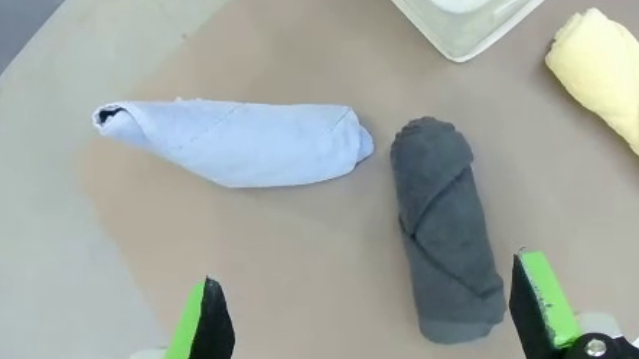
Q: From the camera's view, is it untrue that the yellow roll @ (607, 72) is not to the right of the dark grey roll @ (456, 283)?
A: yes
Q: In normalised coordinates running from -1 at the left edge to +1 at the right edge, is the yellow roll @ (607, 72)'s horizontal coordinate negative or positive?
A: positive
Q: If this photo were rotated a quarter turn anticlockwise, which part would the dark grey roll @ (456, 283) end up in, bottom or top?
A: top
